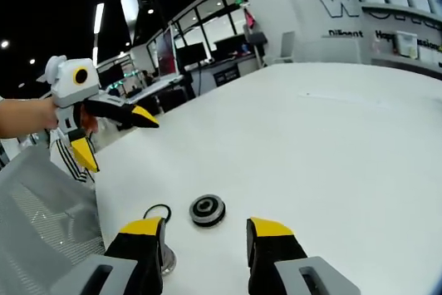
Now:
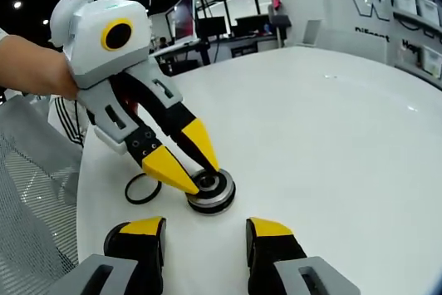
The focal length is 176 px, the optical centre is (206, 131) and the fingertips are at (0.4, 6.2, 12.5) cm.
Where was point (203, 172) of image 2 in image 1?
[201, 199]
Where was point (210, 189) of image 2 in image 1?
[207, 210]
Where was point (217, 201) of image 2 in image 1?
[213, 217]
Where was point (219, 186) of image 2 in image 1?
[213, 207]
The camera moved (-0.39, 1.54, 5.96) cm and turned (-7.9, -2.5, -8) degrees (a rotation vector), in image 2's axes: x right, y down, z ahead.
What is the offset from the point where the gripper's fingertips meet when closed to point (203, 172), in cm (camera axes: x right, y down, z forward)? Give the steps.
Match in image 1: (201, 199)
Lens distortion: small
Corrected for the turn = (201, 199) rotated by (7.9, 2.5, 8) degrees = (201, 172)
Parallax in x = 201 - 203 = -2 px, too small to triangulate
Estimated depth ≈ 15.3 cm
Right of the camera = (x - centre x) · depth / focal length = (203 - 206) · 15.3 / 176 = -0.3 cm
Down from the camera = (y - centre y) · depth / focal length = (172 - 131) · 15.3 / 176 = 3.6 cm
Offset = (right, down, depth) - fingertips = (-0.3, 3.6, 15.3) - (0.4, 6.2, 12.5) = (-0.7, -2.6, 2.8) cm
Would closing now pinch that exact spot? no
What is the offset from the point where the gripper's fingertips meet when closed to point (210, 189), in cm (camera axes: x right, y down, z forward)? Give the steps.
Match in image 1: (207, 210)
Lens distortion: small
Corrected for the turn = (207, 210) rotated by (7.9, 2.5, 8) degrees = (206, 182)
Parallax in y = 182 - 189 = -7 px, too small to triangulate
Estimated depth ≈ 13.3 cm
Right of the camera ≈ 0.3 cm
Down from the camera ≈ 4.6 cm
Offset = (right, down, depth) - fingertips = (0.3, 4.6, 13.3) - (0.4, 6.2, 12.5) = (-0.1, -1.6, 0.8) cm
Would closing now pinch that exact spot? maybe
